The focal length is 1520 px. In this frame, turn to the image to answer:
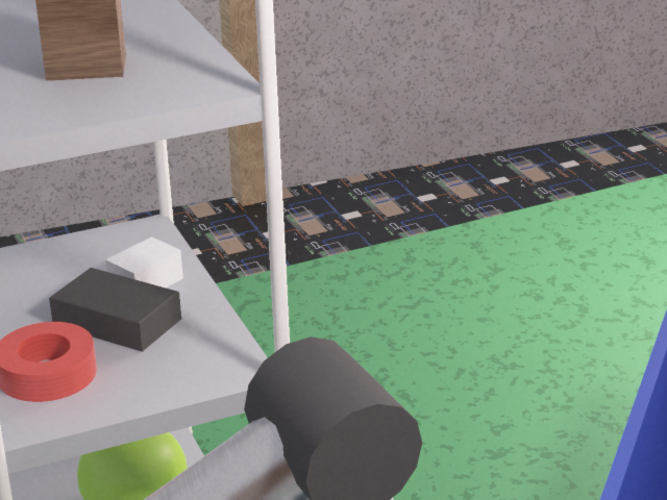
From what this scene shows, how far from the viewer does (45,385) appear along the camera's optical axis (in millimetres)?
893

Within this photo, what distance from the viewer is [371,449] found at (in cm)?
67.3

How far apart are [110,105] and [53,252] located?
271 millimetres

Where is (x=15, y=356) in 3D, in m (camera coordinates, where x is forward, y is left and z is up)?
(0.907, 0.190, -0.064)

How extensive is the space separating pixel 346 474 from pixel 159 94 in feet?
0.846

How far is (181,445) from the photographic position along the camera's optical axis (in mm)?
1171

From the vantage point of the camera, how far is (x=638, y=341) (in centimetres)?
131.1

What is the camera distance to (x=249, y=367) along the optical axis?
925 mm

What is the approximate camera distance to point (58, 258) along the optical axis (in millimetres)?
1051

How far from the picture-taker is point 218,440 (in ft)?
3.943

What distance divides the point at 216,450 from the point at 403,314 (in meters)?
0.672

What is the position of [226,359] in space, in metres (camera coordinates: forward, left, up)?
(0.933, 0.066, -0.068)

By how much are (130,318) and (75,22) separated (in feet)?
0.653

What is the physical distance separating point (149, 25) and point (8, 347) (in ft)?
0.696

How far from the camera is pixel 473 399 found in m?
1.241

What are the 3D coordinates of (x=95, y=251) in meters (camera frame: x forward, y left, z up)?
(1.058, 0.166, -0.001)

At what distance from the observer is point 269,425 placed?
2.255 ft
